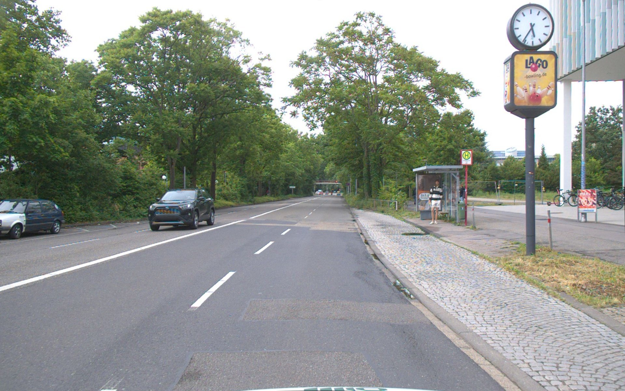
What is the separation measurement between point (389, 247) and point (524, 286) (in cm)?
713

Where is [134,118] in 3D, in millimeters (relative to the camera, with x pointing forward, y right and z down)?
(46767, -16325, -6225)

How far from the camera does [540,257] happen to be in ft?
36.4

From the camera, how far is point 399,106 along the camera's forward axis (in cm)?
4980

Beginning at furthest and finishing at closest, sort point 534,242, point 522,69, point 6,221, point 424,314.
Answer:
point 6,221, point 534,242, point 522,69, point 424,314

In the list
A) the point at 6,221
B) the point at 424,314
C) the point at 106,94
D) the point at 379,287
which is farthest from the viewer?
the point at 106,94

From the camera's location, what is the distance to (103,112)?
1569 inches

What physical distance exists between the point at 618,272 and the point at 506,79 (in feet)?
15.7

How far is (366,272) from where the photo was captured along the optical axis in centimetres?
1051

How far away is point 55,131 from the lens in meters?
24.7

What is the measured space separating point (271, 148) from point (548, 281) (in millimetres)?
63709

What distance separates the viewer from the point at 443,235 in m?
18.3

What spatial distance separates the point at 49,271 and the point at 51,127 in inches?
674

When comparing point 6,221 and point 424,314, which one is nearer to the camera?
point 424,314

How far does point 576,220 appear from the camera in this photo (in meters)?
21.7

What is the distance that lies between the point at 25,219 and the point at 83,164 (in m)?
7.24

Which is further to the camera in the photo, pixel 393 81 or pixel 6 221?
pixel 393 81

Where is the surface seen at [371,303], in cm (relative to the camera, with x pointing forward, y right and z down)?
(745, 77, 150)

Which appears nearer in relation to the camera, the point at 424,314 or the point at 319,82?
the point at 424,314

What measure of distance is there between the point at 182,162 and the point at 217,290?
39.4m

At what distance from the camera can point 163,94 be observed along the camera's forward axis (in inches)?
1568

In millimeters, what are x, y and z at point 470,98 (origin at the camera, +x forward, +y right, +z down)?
(44170, 12810, -7470)

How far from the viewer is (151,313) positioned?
6.50 metres
